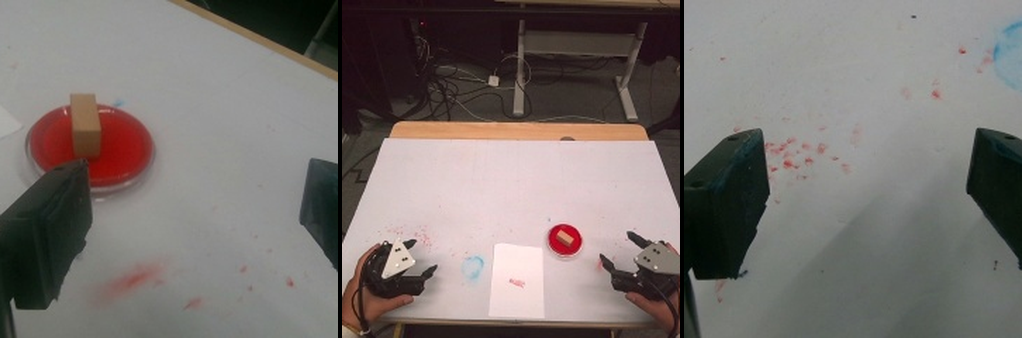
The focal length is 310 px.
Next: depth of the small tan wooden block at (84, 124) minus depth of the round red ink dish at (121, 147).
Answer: Roughly -3.0 cm.
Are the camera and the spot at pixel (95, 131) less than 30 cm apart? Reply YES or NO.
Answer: YES.
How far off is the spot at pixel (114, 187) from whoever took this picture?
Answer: Roughly 17.8 cm.
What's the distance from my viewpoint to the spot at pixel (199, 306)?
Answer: Roughly 15.1 cm.
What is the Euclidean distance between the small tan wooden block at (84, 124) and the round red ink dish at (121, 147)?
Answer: Roughly 3.6 cm.
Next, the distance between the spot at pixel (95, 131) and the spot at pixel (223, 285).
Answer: Roughly 10.7 cm.
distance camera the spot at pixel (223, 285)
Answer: Roughly 16.2 cm.
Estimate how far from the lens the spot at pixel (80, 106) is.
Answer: Roughly 17.9 cm.
